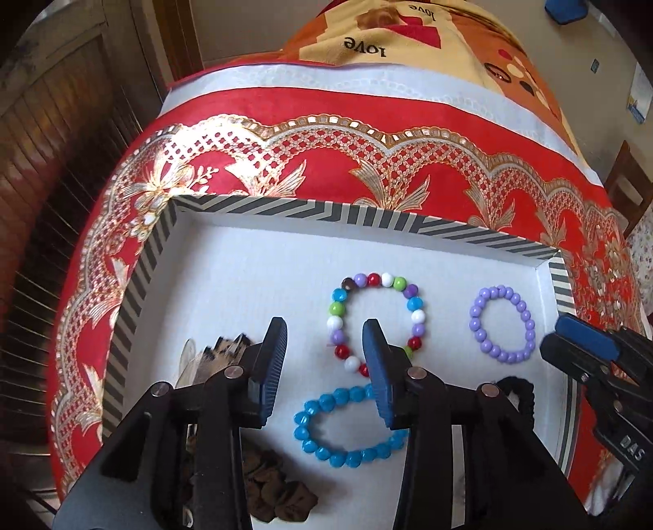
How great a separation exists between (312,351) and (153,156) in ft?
0.830

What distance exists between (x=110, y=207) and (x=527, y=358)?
0.425 m

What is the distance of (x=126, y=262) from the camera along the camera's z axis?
0.175 meters

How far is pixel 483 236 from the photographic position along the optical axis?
159 mm

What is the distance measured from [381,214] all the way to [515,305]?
0.140 meters

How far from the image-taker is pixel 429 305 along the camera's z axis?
163mm

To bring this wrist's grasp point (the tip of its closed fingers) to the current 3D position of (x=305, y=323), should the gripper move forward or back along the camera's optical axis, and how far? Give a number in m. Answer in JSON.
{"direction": "forward", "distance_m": 0.026}

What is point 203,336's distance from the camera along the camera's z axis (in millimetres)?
150

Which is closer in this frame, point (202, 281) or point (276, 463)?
point (276, 463)

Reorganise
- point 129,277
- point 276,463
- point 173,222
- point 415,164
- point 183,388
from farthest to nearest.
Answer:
1. point 415,164
2. point 173,222
3. point 129,277
4. point 276,463
5. point 183,388

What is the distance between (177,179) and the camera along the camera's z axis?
20.4cm

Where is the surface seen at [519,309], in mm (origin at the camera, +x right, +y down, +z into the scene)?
(163, 35, 161)

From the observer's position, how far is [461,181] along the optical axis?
0.199m

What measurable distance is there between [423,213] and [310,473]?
0.212 m

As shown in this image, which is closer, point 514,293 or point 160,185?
point 514,293

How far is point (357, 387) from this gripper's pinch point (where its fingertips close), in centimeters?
4.3

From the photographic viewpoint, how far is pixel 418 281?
171 mm

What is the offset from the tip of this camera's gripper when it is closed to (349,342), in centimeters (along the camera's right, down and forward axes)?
(1.7, 1.2, 2.2)

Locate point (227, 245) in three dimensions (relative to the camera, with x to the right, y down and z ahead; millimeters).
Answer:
(-72, -17, 180)

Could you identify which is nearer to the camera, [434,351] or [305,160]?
[434,351]

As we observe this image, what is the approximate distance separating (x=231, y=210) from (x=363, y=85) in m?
0.189

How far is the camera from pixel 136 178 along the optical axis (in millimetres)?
207

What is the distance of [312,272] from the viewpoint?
172 mm

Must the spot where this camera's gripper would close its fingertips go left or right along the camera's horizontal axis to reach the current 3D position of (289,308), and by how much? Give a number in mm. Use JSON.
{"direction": "left", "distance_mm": 22}

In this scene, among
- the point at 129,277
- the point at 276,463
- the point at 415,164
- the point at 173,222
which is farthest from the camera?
the point at 415,164

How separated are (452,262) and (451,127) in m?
0.140

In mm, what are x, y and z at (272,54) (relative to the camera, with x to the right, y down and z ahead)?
(-60, -255, 217)
